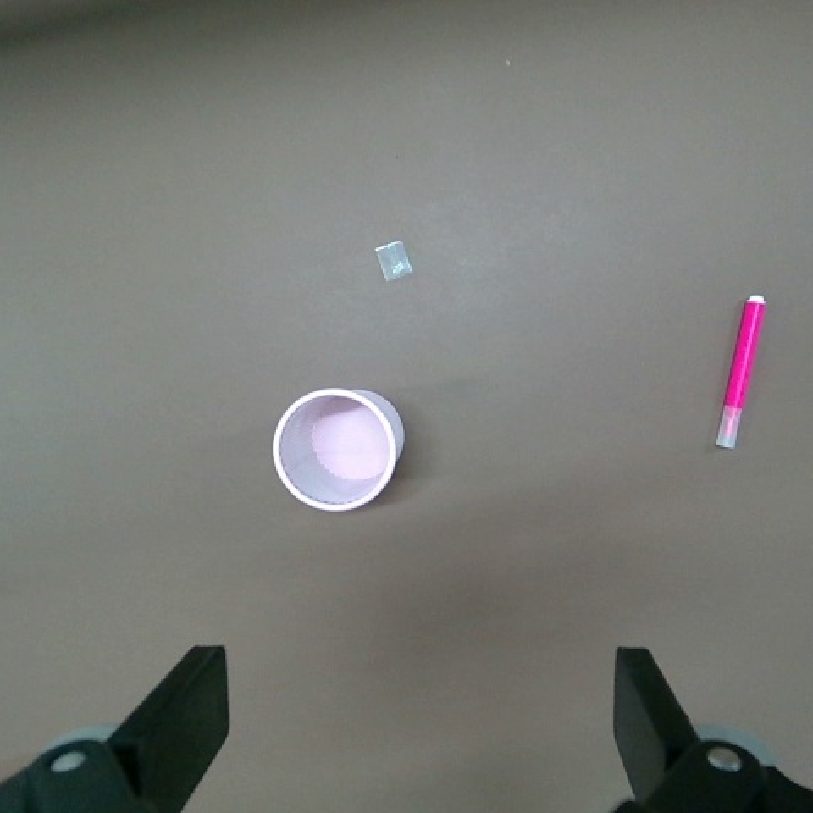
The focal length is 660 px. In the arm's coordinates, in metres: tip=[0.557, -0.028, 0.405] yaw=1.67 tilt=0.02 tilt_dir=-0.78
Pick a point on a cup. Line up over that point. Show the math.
Cup: pixel (341, 439)
Spot straight below the gripper: (461, 437)
Error right in the image ≈ -0.101 m
Error up in the image ≈ 0.003 m
Image right, in the arm's axes = (cos(yaw), sin(yaw)) = (cos(1.67), sin(1.67)) = (-0.099, 0.995)
Image up, in the arm's axes = (-sin(yaw), cos(yaw)) = (-0.995, -0.099)
Move = error right · image right + error up · image up = -0.101 · (-0.099, 0.995) + 0.003 · (-0.995, -0.099) = (0.007, -0.101) m
Target = tip + move = (0.557, -0.028) + (0.007, -0.101) = (0.564, -0.129) m
Distance to move = √(0.007² + (-0.101)²) = 0.101 m
Already lined up (within 0.02 m)? 0.101 ≥ 0.02, so no
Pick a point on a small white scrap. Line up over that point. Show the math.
Small white scrap: pixel (393, 258)
Spot straight below the gripper: (461, 437)
Error right in the image ≈ -0.054 m
Error up in the image ≈ 0.155 m
Image right, in the arm's axes = (cos(yaw), sin(yaw)) = (cos(1.67), sin(1.67)) = (-0.099, 0.995)
Image up, in the arm's axes = (-sin(yaw), cos(yaw)) = (-0.995, -0.099)
Move = error right · image right + error up · image up = -0.054 · (-0.099, 0.995) + 0.155 · (-0.995, -0.099) = (-0.149, -0.069) m
Target = tip + move = (0.557, -0.028) + (-0.149, -0.069) = (0.408, -0.097) m
Distance to move = √((-0.149)² + (-0.069)²) = 0.164 m
Already lined up (within 0.02 m)? 0.164 ≥ 0.02, so no
